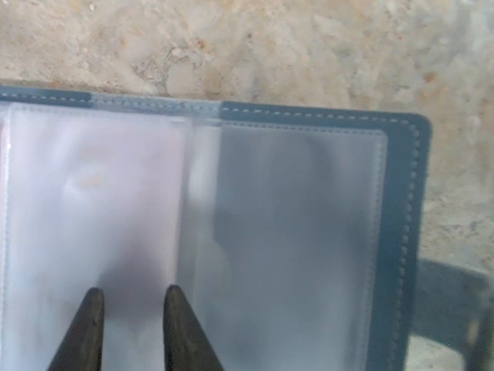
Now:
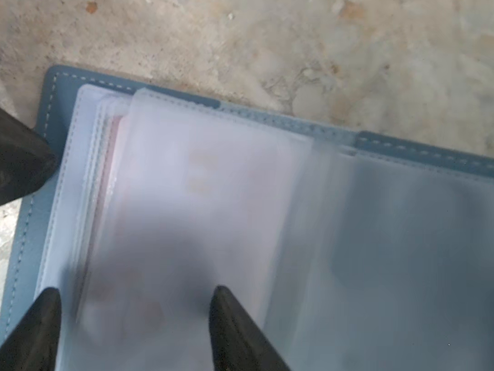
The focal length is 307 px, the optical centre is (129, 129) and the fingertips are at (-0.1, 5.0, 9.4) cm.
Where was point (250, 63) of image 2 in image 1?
[119, 50]
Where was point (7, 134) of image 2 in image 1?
out of view
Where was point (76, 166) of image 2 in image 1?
out of view
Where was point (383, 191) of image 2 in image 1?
[251, 155]
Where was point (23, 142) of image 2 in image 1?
out of view
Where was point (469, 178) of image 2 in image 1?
[317, 130]
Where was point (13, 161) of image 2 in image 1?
out of view
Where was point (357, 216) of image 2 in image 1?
[235, 182]
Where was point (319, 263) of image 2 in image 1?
[205, 234]
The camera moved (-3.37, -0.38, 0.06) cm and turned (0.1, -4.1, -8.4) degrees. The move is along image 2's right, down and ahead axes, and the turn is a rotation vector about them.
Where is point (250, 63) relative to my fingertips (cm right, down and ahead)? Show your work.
Same point in image 1: (119, 50)
Lens distortion: small
With the camera's turn undone = (119, 50) rotated by (-0.1, 4.1, 8.4) degrees = (153, 51)
Shift in x = 153 - 250 = -97 px
Pixels from centre = 153 - 129 = 24 px
Depth = (focal length · move right - pixels from centre · move ahead) / shift = (307 · (-3.37) - 24 · 0.06) / (-97) = (-1034.59 - 1.44) / (-97) = -1036.03 / (-97) = 10.7 cm
Right of the camera ≈ 4.2 cm
Down from the camera ≈ -2.1 cm
Offset = (right, down, depth) - fingertips = (4.2, -2.1, 10.7) - (-0.1, 5.0, 9.4) = (4.3, -7.1, 1.3) cm
If I closed now, would that point be between the fingertips? no
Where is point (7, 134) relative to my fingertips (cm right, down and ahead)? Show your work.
Same point in image 1: out of view, so can't triangulate
Depth ≈ 7.7 cm
Right of the camera = (x - centre x) · depth / focal length = (7 - 129) · 7.7 / 307 = -3.1 cm
Down from the camera = (y - centre y) · depth / focal length = (134 - 129) · 7.7 / 307 = 0.1 cm
Offset = (right, down, depth) - fingertips = (-3.1, 0.1, 7.7) - (-0.1, 5.0, 9.4) = (-3.0, -4.9, -1.7) cm
If I closed now, would that point be between the fingertips? no
